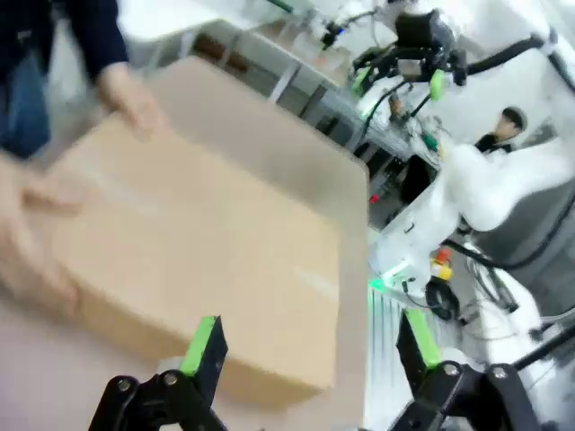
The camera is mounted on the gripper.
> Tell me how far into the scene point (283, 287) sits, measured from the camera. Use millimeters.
348 mm from the camera.
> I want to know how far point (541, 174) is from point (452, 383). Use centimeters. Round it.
Estimated: 74 cm.
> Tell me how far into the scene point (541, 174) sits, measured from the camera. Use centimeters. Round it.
The depth is 58 cm.
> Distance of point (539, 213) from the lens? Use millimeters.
It's 2668 mm away.
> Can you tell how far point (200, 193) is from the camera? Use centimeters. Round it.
Close to 37 cm.
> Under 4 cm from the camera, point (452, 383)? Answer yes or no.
No.
